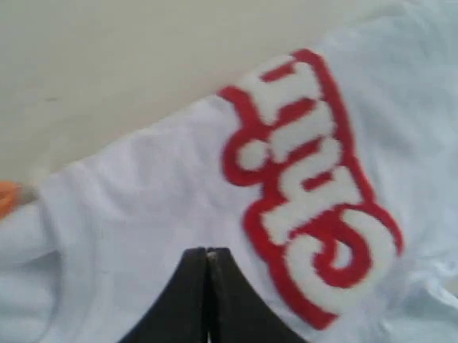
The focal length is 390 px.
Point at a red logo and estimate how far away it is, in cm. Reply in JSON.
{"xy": [327, 242], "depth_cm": 25.9}
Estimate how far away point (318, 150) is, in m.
0.264
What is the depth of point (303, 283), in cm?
25.0
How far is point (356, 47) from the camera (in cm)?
29.2
